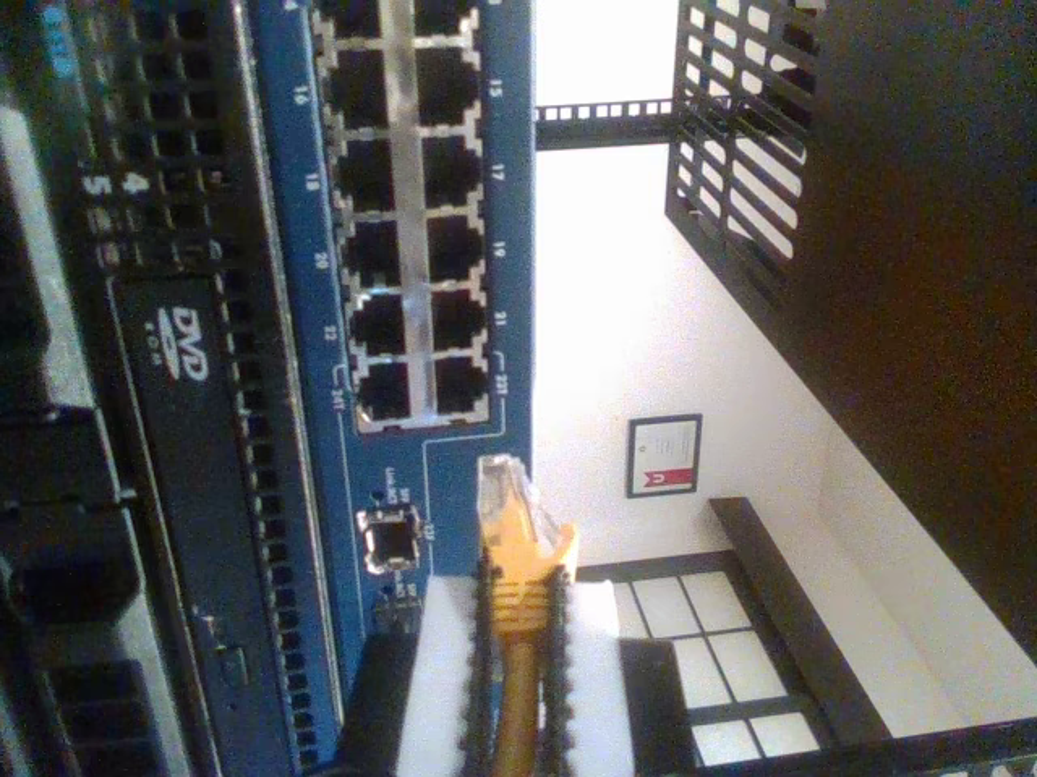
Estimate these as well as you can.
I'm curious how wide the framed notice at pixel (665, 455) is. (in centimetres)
Around 26.2 centimetres across.
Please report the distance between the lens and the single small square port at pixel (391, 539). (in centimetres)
I'd estimate 20.2 centimetres.
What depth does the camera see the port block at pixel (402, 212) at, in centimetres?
16.9 centimetres.
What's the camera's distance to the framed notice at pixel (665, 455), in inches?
138.7 inches or so.
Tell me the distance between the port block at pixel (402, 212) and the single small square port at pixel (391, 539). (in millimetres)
Around 70 millimetres, point to point.
